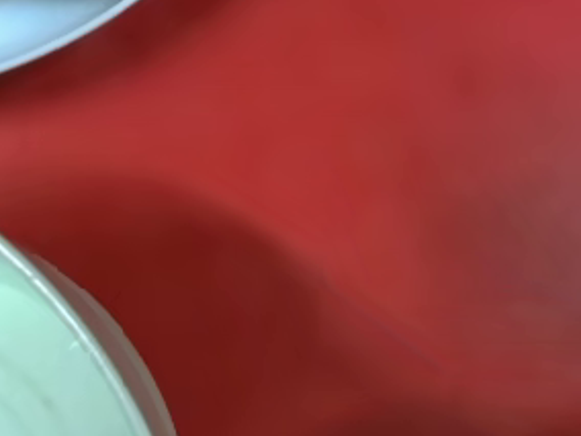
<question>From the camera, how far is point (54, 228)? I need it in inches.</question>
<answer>Roughly 5 in.</answer>
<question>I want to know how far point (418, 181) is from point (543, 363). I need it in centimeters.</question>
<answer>Roughly 5 cm.</answer>
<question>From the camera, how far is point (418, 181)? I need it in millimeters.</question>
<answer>Roughly 153 mm.</answer>
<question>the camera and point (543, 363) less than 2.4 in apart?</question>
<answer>No.</answer>
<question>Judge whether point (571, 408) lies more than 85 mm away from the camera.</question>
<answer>Yes.</answer>
